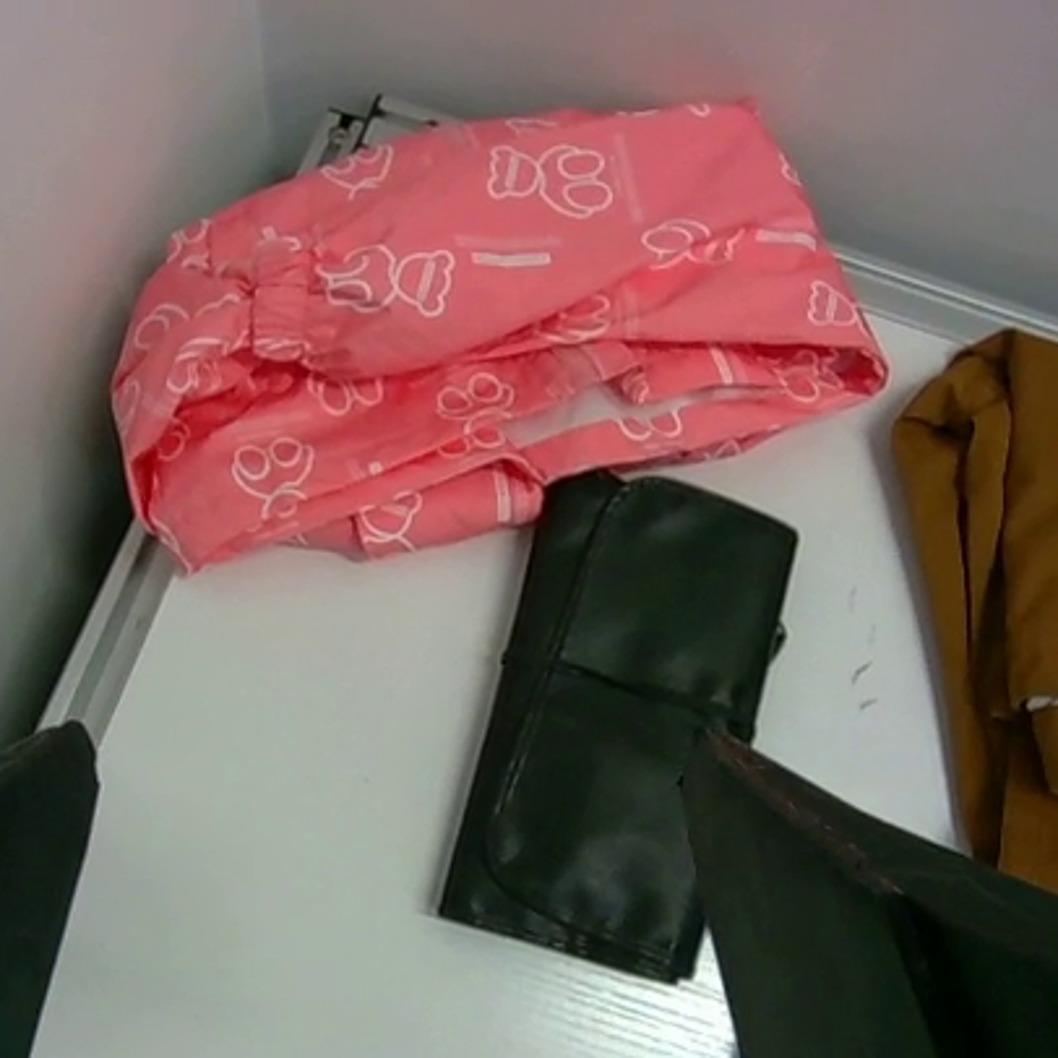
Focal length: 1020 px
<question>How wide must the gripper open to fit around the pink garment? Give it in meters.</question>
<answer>0.215 metres.</answer>
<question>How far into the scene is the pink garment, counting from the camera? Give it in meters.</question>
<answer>0.498 metres.</answer>
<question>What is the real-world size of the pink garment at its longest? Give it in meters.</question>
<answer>0.389 metres.</answer>
